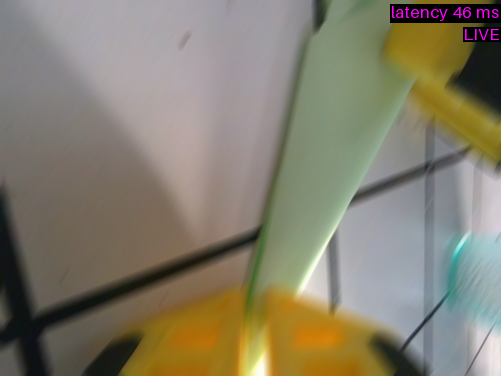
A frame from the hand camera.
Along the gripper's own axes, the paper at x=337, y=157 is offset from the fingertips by 28 millimetres to the right, 36 millimetres up and 30 millimetres forward.
